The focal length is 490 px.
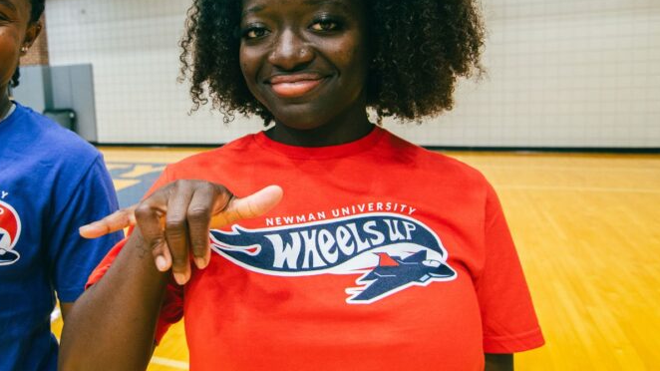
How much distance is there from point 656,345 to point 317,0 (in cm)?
264

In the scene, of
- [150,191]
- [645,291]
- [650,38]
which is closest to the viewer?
[150,191]

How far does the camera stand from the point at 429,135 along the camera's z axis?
7.89 metres

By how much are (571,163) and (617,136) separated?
97 cm

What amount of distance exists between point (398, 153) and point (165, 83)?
27.3ft

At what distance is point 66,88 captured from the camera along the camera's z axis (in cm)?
879

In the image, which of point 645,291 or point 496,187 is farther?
point 496,187

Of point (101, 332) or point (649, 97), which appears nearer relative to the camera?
point (101, 332)

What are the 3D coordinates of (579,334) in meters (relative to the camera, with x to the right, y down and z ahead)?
(1.21, 0.72, 2.73)

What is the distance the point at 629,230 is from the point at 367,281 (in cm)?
419

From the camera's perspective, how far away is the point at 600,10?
7048 mm

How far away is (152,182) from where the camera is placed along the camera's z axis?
18.9 ft

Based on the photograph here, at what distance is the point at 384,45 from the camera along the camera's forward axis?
3.02 feet

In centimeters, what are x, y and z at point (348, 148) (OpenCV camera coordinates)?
(3, -7, 88)

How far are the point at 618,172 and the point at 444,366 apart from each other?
6.48 meters

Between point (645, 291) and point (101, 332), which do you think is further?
point (645, 291)

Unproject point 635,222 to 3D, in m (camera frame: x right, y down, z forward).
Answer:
(2.45, 0.28, 4.48)

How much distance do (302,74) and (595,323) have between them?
263 centimetres

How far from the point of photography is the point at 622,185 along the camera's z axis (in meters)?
5.73

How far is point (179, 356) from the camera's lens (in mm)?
2442

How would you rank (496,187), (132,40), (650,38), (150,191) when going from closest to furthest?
1. (150,191)
2. (496,187)
3. (650,38)
4. (132,40)

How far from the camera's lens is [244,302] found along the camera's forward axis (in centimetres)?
73

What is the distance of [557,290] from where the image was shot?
3206mm
